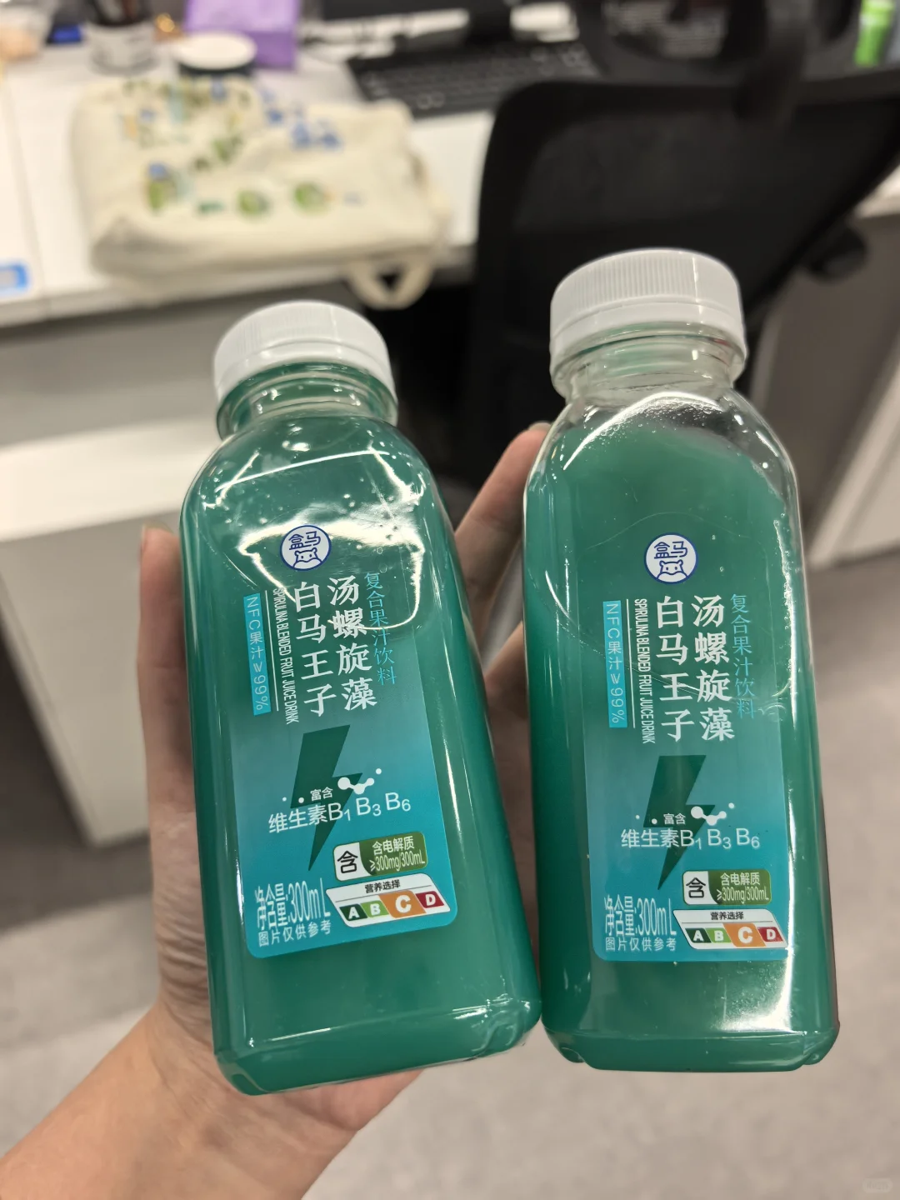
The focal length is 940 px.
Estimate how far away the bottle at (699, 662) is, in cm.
19.6
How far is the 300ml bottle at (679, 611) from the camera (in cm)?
19.6
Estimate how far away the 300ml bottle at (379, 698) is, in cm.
19.4
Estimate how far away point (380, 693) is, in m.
0.167
